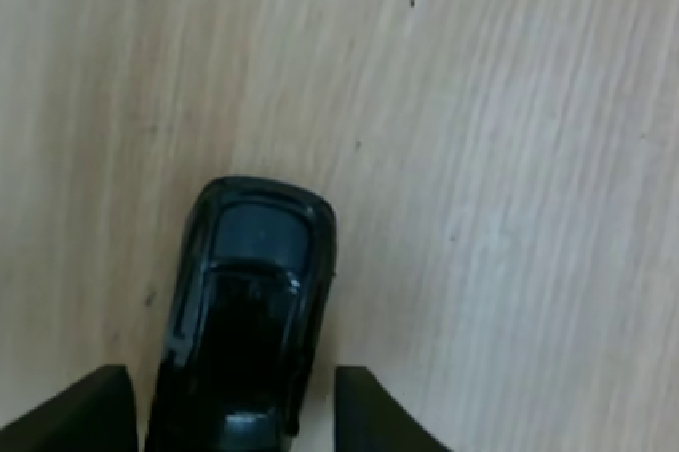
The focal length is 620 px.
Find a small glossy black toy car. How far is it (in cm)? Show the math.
Position in the image: (259, 238)
Opposite edges: (166, 339), (310, 365)
Apparent size = √((310 - 166)² + (365 - 339)²) = 146 px
Actual size ≈ 2.7 cm
Distance from the camera = focal length · actual size / apparent size = 620 · 2.7 / 146 = 11.5 cm
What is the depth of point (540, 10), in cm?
12.5
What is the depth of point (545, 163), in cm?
12.9
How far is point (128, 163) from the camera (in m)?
0.122
